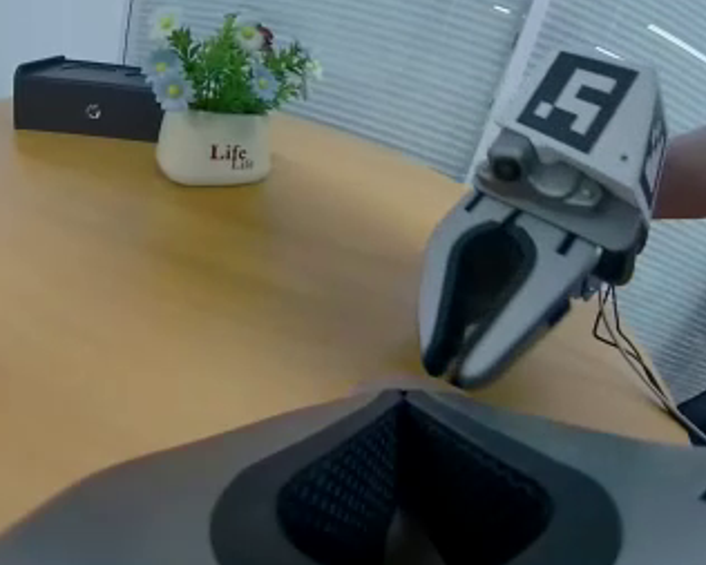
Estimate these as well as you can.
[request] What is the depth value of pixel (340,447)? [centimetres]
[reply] 8.5 cm
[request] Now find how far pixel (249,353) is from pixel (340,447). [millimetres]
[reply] 130 mm
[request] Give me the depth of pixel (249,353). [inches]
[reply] 7.9 in
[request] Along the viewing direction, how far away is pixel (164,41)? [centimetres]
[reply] 22.7 cm
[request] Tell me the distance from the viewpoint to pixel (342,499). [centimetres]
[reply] 8.2 cm
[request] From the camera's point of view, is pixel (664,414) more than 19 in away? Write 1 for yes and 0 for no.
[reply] 0
